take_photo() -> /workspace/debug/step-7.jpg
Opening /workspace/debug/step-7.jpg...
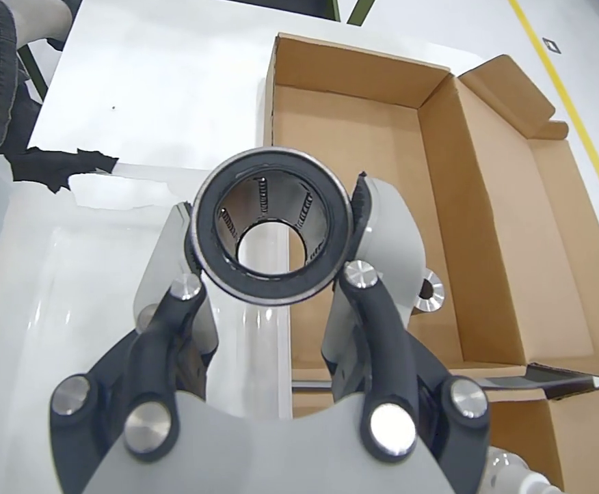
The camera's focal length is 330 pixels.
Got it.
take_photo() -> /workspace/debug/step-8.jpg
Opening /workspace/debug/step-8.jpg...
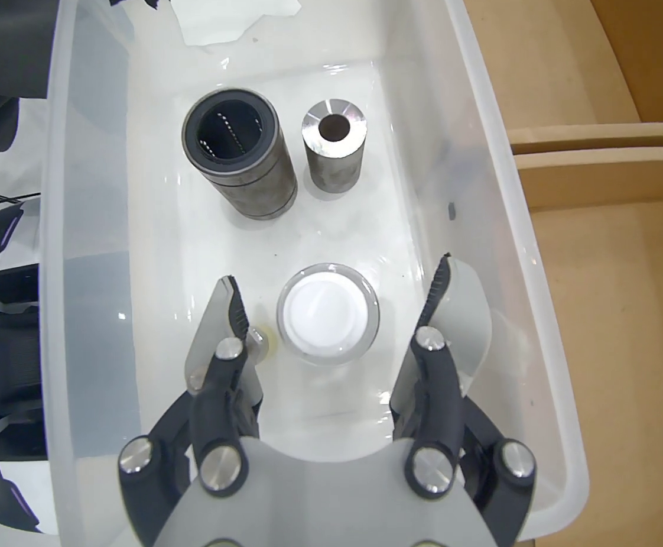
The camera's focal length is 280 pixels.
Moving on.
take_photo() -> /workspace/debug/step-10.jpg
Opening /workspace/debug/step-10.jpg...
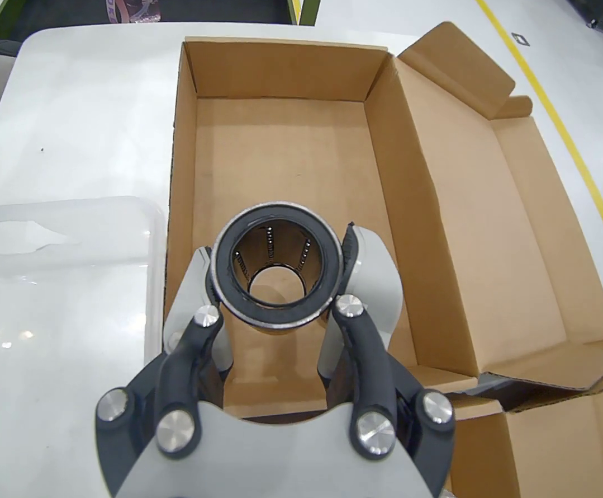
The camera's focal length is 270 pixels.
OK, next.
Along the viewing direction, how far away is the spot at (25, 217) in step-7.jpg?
26.1cm
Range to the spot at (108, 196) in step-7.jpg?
23.3cm
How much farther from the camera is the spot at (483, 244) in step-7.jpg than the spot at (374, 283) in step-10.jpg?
21.7cm
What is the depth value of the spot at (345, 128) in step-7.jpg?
37.7cm
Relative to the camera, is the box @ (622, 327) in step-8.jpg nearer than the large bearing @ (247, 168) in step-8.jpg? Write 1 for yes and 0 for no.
0
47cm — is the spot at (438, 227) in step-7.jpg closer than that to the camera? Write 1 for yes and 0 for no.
1
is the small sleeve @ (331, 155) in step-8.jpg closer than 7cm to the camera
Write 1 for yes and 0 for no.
0
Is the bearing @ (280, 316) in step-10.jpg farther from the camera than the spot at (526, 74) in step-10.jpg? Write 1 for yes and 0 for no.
0
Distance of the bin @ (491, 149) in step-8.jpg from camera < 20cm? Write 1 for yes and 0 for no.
1
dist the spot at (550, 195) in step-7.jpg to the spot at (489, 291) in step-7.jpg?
25.2cm
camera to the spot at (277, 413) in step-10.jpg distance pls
16.0cm
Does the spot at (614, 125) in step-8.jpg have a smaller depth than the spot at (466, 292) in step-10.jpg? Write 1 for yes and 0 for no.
1
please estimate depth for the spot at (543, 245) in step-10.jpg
32.3cm
